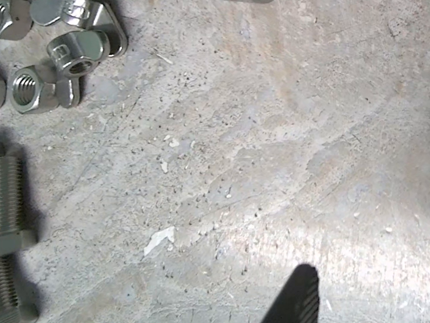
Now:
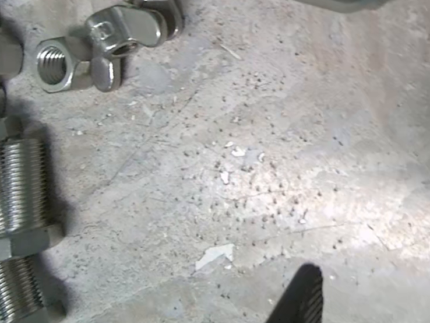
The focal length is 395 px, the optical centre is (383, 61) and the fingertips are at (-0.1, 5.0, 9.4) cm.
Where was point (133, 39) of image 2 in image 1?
[85, 58]
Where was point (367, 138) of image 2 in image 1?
[275, 113]
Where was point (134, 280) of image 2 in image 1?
[94, 273]
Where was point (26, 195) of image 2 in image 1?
[3, 204]
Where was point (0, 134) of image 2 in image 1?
out of view
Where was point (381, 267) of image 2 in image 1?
[296, 227]
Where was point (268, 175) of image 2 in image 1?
[199, 159]
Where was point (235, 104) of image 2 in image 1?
[170, 102]
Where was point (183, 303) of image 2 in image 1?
[135, 288]
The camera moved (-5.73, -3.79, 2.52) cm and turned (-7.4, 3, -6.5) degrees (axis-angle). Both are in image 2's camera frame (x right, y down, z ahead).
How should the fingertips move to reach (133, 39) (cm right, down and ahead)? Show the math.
Same point in image 1: (85, 58)
Lens distortion: small
Without the rotation = (85, 58) rotated by (7.4, -3, 6.5) degrees = (52, -32)
Disparity in x = 52 − 133 = -81 px
Pixels from centre = 52 − 383 = -331 px
Depth = (focal length × move right − pixels from centre × move ahead) / disparity = (395 × (-5.73) − (-331) × 2.52) / (-81) = (-2263.35 − (-834.12)) / (-81) = -1429.23 / (-81) = 17.6 cm
Right of the camera = (x − centre x) × depth / focal length = (133 − 383) × 17.6 / 395 = -11.1 cm
Down from the camera = (y − centre y) × depth / focal length = (39 − 61) × 17.6 / 395 = -1.0 cm
From the fingertips = (right, down, depth) − fingertips = (-11.1, -1.0, 17.6) − (-0.1, 5.0, 9.4) = (-11.0, -6.0, 8.2) cm
Between the fingers? no
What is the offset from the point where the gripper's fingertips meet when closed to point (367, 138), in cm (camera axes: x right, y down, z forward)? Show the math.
Same point in image 1: (275, 113)
Lens distortion: small
Without the rotation = (275, 113) rotated by (7.4, -3, 6.5) degrees = (251, 48)
Disparity in x = 251 − 367 = -116 px
Pixels from centre = 251 − 383 = -132 px
Depth = (focal length × move right − pixels from centre × move ahead) / disparity = (395 × (-5.73) − (-132) × 2.52) / (-116) = (-2263.35 − (-332.64)) / (-116) = -1930.71 / (-116) = 16.6 cm
Right of the camera ≈ -0.7 cm
Down from the camera ≈ 3.0 cm
From the fingertips = (right, down, depth) − fingertips = (-0.7, 3.0, 16.6) − (-0.1, 5.0, 9.4) = (-0.6, -2.0, 7.2) cm
Between the fingers? no
